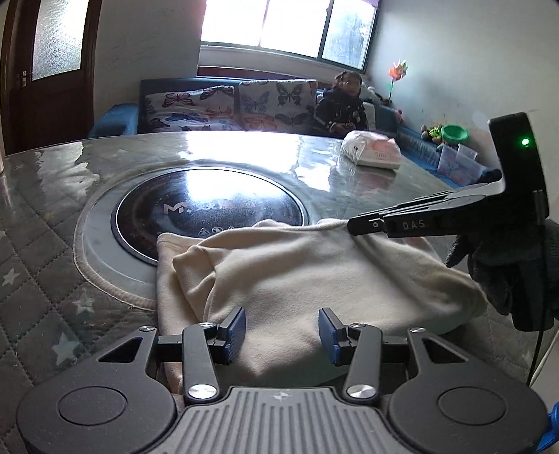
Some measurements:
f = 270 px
What's the camera-distance offset of the spot at (233, 47) beyond the round black cooktop at (207, 210)? (in millimeters) No need to be exact.
Answer: 1925 mm
what depth is the cream garment at (317, 276) at
(in millimeters) No need to be exact.
Answer: 214 mm
Find the depth of the spot at (316, 295). (in millimeters) No need to be exact.
Answer: 194 mm
Between the spot at (242, 291) and the spot at (325, 332), which is nearer the lens?
Answer: The spot at (325, 332)
Is the camera more than 1000 mm away from the spot at (167, 45)? Answer yes or no.
Answer: Yes
